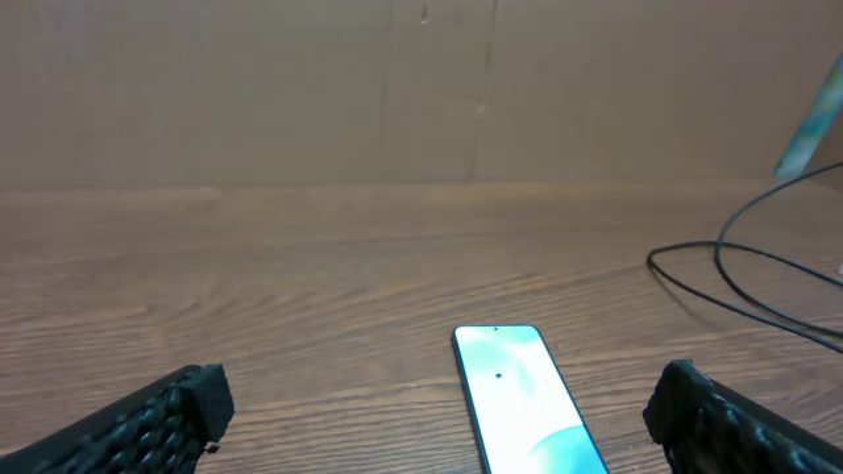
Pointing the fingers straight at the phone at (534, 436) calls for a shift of 73 millimeters right and 164 millimeters down.
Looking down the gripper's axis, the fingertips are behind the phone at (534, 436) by 120 millimeters.
